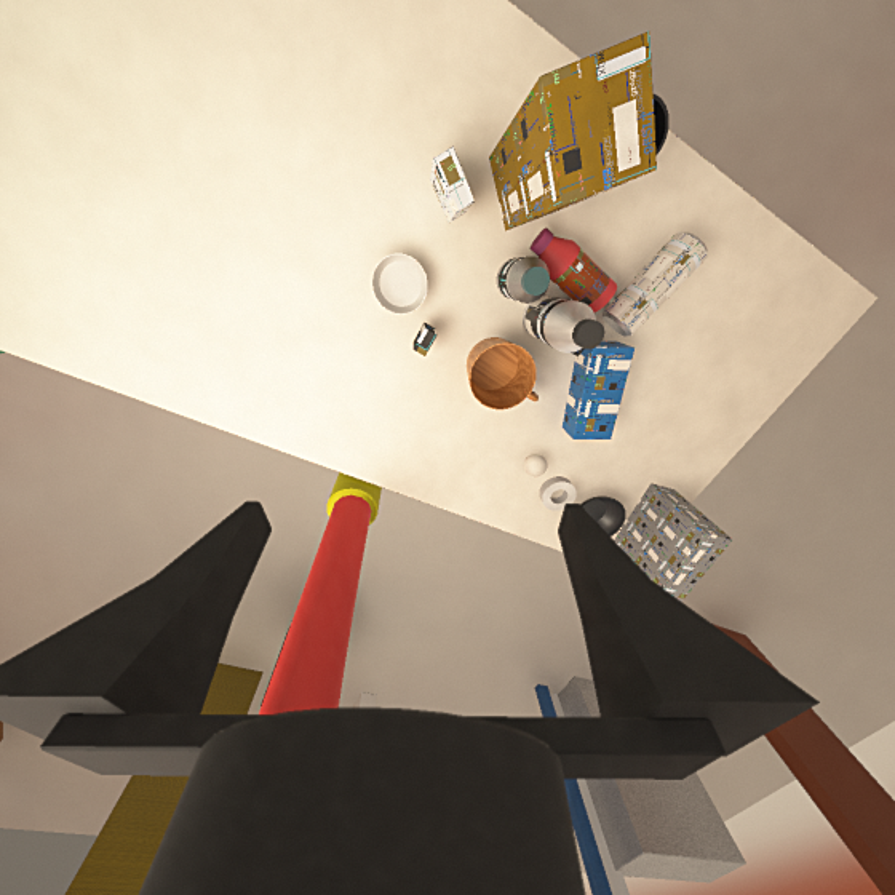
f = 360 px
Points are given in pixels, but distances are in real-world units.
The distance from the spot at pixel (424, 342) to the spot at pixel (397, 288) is 9 centimeters.
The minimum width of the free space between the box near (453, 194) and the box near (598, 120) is 5 centimeters.
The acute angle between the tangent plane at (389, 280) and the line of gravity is 88 deg.
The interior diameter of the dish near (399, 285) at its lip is 7 centimeters.
